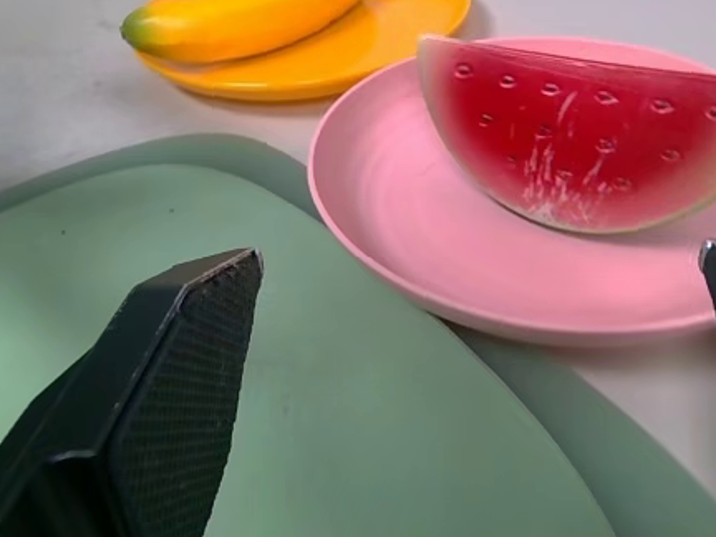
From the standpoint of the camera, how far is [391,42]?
0.377 m

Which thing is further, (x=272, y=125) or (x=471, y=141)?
(x=272, y=125)

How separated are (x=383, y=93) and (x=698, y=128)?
0.139 metres

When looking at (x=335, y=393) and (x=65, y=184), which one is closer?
(x=335, y=393)

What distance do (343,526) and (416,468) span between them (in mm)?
25

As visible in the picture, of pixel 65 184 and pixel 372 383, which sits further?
pixel 65 184

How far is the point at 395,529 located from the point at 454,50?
6.20 inches

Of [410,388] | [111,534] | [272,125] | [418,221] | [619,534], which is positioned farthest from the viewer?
[272,125]

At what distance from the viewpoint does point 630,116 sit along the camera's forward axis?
0.682 ft

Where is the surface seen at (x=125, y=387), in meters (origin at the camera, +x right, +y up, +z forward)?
(-0.022, -0.011, 0.065)

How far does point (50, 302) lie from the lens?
0.834ft

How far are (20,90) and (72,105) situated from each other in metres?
0.046

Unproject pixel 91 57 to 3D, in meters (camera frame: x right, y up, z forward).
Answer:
(-0.167, 0.133, 0.417)

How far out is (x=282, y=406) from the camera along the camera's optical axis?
0.207 metres

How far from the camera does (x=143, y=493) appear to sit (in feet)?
0.218

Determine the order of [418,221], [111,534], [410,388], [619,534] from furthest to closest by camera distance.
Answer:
1. [418,221]
2. [410,388]
3. [619,534]
4. [111,534]

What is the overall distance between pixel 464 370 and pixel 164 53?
246mm

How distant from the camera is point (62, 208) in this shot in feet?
0.971

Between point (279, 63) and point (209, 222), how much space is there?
136mm

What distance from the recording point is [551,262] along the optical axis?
0.237m

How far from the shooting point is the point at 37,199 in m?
0.303

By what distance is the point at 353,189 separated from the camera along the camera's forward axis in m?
0.259

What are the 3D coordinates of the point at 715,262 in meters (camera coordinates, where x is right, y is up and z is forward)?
(0.054, 0.001, 0.095)
